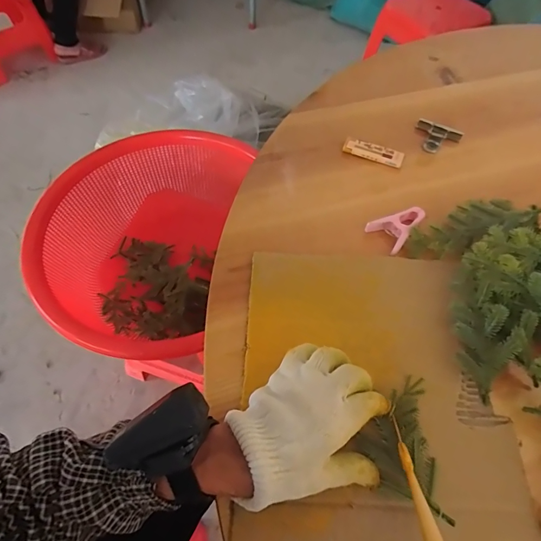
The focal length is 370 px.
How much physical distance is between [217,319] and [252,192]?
0.577 feet

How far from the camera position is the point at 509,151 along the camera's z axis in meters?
0.508

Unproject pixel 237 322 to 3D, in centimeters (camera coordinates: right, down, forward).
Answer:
(-3.4, 5.2, 37.6)

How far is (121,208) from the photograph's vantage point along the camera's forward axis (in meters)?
0.794

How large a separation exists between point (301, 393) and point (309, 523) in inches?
4.03

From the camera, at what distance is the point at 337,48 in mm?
2083

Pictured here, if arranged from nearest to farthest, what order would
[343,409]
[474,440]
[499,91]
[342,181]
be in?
[343,409], [474,440], [342,181], [499,91]

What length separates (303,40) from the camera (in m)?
2.130

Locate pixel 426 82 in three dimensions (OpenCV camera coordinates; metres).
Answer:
(0.248, -0.298, 0.590)

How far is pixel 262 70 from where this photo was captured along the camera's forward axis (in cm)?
200.6

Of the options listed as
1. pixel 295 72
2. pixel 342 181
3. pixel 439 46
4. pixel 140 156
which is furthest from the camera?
pixel 295 72

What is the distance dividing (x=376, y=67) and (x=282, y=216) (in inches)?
12.76

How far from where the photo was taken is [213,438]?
0.280m

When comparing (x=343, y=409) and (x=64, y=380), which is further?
(x=64, y=380)

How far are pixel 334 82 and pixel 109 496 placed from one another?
1.946 feet

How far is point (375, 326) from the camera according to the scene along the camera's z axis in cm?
37.2

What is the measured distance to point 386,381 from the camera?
346 millimetres

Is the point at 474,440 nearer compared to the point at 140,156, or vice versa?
the point at 474,440

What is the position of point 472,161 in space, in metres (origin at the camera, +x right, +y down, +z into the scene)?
(0.274, -0.148, 0.505)

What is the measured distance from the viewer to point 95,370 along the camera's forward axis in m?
1.053

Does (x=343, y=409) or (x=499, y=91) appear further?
(x=499, y=91)

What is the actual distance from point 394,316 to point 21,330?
111.3 cm

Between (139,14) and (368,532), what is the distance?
276.5cm
